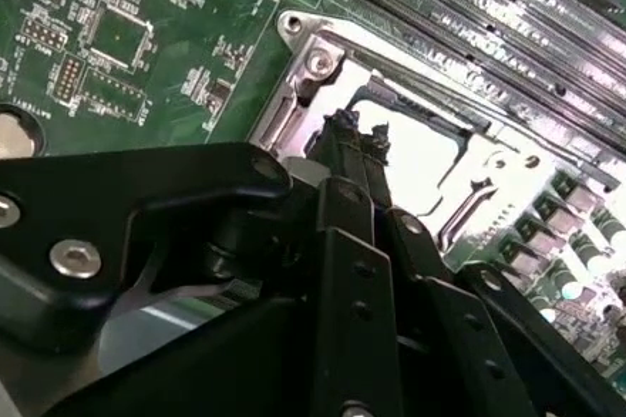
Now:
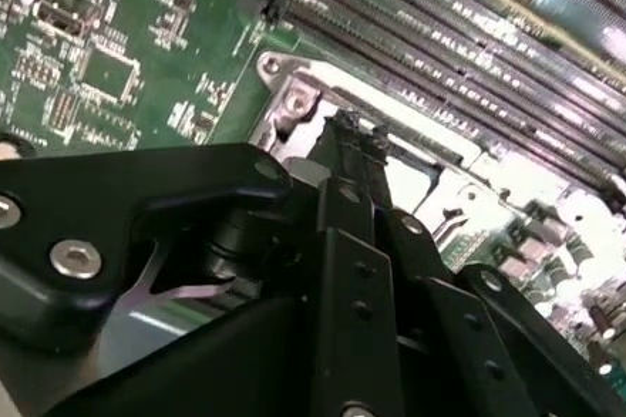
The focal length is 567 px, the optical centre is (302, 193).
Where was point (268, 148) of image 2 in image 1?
[288, 115]
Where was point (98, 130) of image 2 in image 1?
[107, 100]
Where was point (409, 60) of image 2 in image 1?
[435, 18]
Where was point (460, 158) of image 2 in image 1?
[488, 124]
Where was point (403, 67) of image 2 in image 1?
[430, 24]
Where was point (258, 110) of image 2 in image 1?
[278, 74]
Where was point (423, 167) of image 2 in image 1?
[450, 133]
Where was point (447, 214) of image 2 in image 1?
[474, 185]
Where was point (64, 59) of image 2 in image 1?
[73, 21]
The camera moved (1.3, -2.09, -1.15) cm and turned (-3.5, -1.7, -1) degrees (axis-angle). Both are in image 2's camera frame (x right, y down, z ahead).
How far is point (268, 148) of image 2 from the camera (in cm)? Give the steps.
In image 1: (288, 115)
Lens distortion: small
With the camera's turn undone = (288, 115) rotated by (3.5, 1.7, 1) degrees = (306, 79)
Parallax in y = 79 - 148 = -69 px
Pixels from centre = 79 - 193 = -114 px
Depth = (focal length × move down - pixels from centre × move ahead) / parallax = (567 × (-2.09) - (-114) × (-1.15)) / (-69) = (-1185.03 - 131.1) / (-69) = -1316.13 / (-69) = 19.1 cm
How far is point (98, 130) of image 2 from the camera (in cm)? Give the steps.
In image 1: (107, 100)
Lens distortion: small
With the camera's turn undone = (107, 100) rotated by (3.5, 1.7, 1) degrees = (125, 62)
Parallax in y = 62 - 130 = -68 px
Pixels from centre = 62 - 193 = -131 px
Depth = (focal length × move down - pixels from centre × move ahead) / parallax = (567 × (-2.09) - (-131) × (-1.15)) / (-68) = (-1185.03 - 150.65) / (-68) = -1335.68 / (-68) = 19.6 cm
